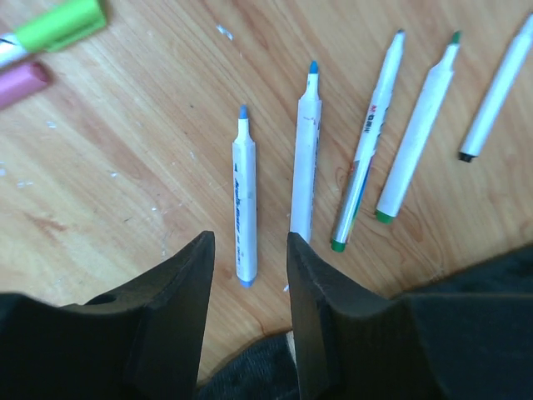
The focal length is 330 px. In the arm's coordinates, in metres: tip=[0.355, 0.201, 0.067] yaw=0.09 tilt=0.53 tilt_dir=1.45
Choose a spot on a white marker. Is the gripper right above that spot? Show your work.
White marker: pixel (310, 104)
Going straight down, the gripper lands at: (244, 207)
Gap right in the picture ≈ 0.036 m
Gap up in the picture ≈ 0.057 m
Picture right, in the arm's axes = (cos(yaw), sin(yaw)) = (cos(0.09), sin(0.09)) = (0.996, 0.090)
Picture up, in the arm's axes = (-sin(yaw), cos(yaw)) = (-0.090, 0.996)
Move = gap right × picture right + gap up × picture up = 0.036 × (0.996, 0.090) + 0.057 × (-0.090, 0.996) = (0.031, 0.060) m
Goal = tip + move = (0.355, 0.201) + (0.031, 0.060) = (0.386, 0.261) m
Distance to move = √(0.031² + 0.060²) = 0.068 m
Lined up (within 0.02 m)? 0.068 ≥ 0.02, so no
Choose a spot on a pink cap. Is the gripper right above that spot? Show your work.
Pink cap: pixel (27, 78)
Going straight down, the gripper lands at: (244, 207)
Gap right in the picture ≈ -0.101 m
Gap up in the picture ≈ 0.070 m
Picture right, in the arm's axes = (cos(yaw), sin(yaw)) = (cos(0.09), sin(0.09)) = (0.996, 0.090)
Picture up, in the arm's axes = (-sin(yaw), cos(yaw)) = (-0.090, 0.996)
Move = gap right × picture right + gap up × picture up = -0.101 × (0.996, 0.090) + 0.070 × (-0.090, 0.996) = (-0.107, 0.061) m
Goal = tip + move = (0.355, 0.201) + (-0.107, 0.061) = (0.248, 0.262) m
Distance to move = √((-0.107)² + 0.061²) = 0.123 m
Lined up (within 0.02 m)? 0.123 ≥ 0.02, so no
